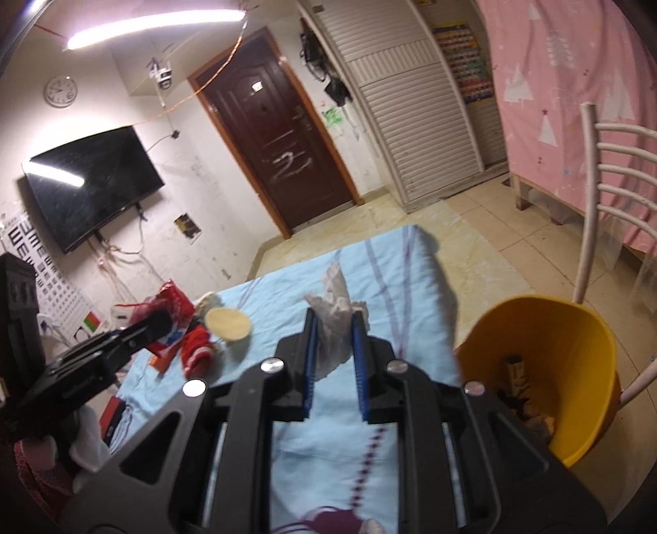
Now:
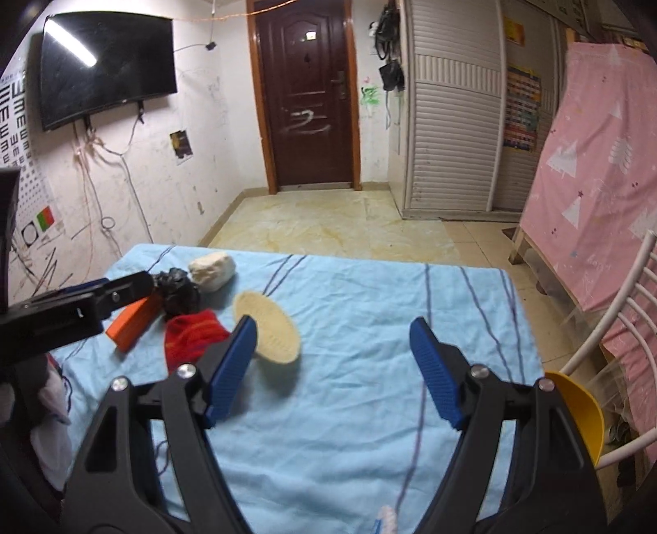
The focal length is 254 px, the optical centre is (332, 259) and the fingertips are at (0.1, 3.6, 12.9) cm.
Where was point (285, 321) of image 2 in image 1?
[245, 320]
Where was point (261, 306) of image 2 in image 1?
[222, 315]
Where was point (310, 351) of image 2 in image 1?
[256, 332]
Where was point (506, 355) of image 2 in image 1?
[392, 293]
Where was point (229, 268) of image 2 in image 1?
[214, 301]
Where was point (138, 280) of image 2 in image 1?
[153, 323]
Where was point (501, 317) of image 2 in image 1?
[393, 264]
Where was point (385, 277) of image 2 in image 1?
[306, 269]
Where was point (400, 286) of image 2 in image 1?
[315, 272]
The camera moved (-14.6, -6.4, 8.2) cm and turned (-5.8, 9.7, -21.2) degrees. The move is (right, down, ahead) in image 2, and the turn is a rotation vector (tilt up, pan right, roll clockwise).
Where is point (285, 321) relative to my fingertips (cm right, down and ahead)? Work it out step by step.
In image 1: (245, 320)
Lens distortion: too large to triangulate
Estimated depth ≈ 21.7 cm
Right of the camera ≈ -4.2 cm
Down from the camera ≈ 5.5 cm
Offset = (right, down, depth) − fingertips = (-4.2, 5.5, 21.7) − (0.1, 3.6, 12.9) = (-4.3, 1.9, 8.8) cm
Between the fingers? no
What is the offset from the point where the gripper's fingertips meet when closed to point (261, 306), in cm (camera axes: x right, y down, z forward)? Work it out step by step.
In image 1: (222, 315)
Lens distortion: too large to triangulate
Estimated depth ≈ 21.1 cm
Right of the camera ≈ -6.2 cm
Down from the camera ≈ 4.1 cm
Offset = (right, down, depth) − fingertips = (-6.2, 4.1, 21.1) − (0.1, 3.6, 12.9) = (-6.3, 0.5, 8.2) cm
Between the fingers? no
